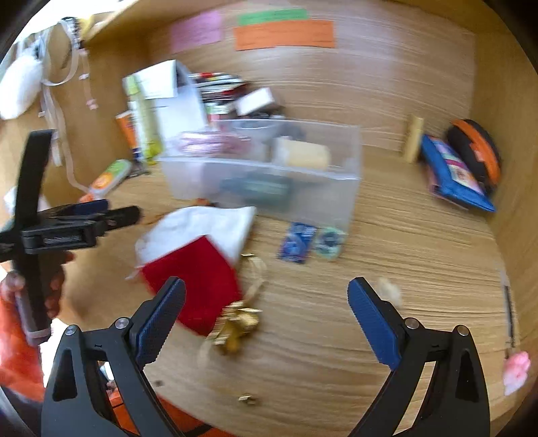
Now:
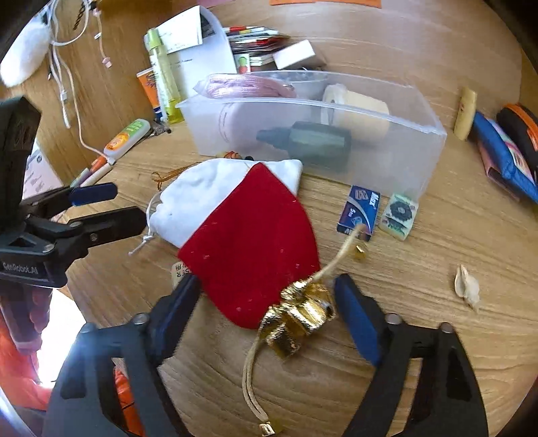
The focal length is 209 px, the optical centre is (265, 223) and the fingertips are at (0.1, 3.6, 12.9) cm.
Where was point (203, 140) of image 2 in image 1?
[178, 187]
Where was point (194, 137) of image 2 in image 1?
[171, 185]
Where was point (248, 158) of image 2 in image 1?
[213, 205]
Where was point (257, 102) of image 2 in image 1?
[218, 163]
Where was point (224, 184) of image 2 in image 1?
[192, 230]
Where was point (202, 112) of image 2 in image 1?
[176, 166]
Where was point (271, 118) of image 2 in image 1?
[231, 171]
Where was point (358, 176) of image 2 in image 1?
[298, 214]
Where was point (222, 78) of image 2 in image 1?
[192, 137]
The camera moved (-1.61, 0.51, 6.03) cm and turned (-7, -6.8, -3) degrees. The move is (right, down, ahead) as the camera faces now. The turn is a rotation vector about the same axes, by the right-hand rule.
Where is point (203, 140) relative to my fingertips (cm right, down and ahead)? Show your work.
Same point in image 1: (178, 187)
Lens distortion: too large to triangulate
Estimated depth ~ 22.1 cm
Right of the camera ~ -7.2 cm
Down from the camera ~ -9.7 cm
Offset = (right, down, depth) - fingertips = (-7.2, -9.7, 22.1) - (0.1, 3.6, 12.9) = (-7.3, -13.3, 9.2) cm
Would closing now pinch that exact spot? no
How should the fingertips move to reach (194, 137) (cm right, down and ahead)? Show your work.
Same point in image 1: (171, 185)
Lens distortion: too large to triangulate
Estimated depth ~ 22.5 cm
Right of the camera ~ -8.5 cm
Down from the camera ~ -10.3 cm
Offset = (right, down, depth) - fingertips = (-8.5, -10.3, 22.5) - (0.1, 3.6, 12.9) = (-8.6, -13.9, 9.6) cm
Would closing now pinch that exact spot? no
